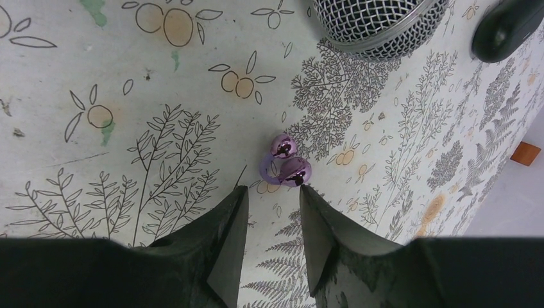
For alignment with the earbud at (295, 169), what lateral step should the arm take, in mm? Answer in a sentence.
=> The left/right displacement of the earbud at (295, 169) relative to the tool tip is 12 mm to the right.
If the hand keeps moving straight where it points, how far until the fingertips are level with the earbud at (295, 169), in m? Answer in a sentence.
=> The approach depth from the fingertips to the earbud at (295, 169) is about 0.010 m.
